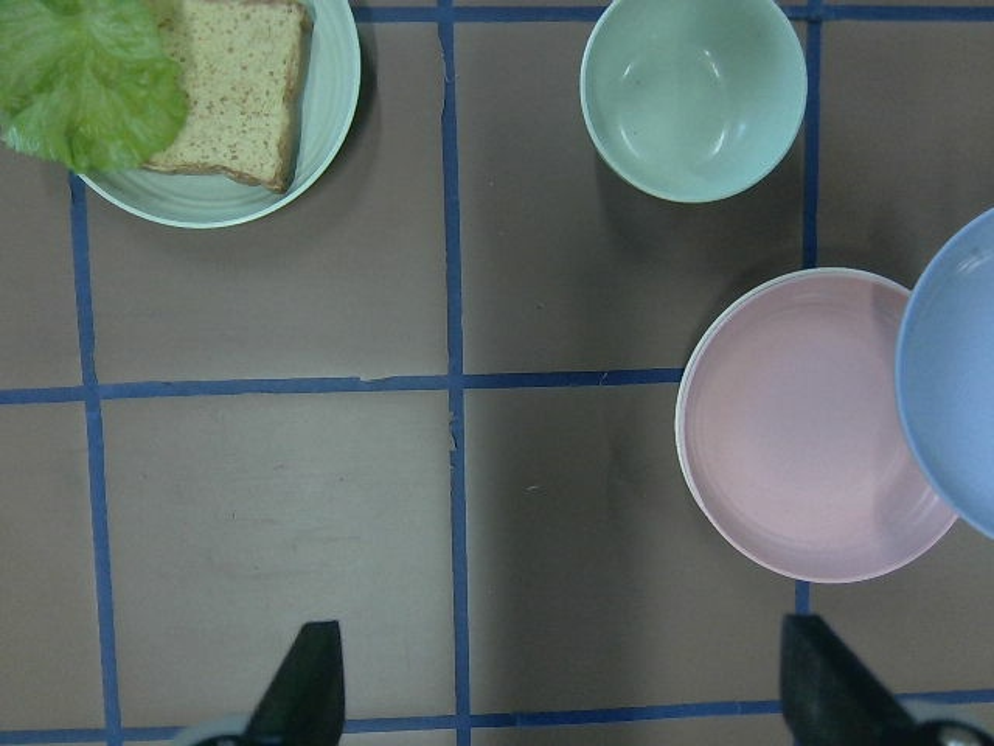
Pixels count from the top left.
To bring the tool in line with the plate @ 799,465, nudge it right.
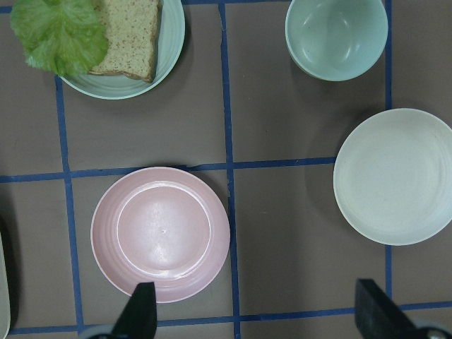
To bring the tool in line with the plate @ 393,174, nudge it right.
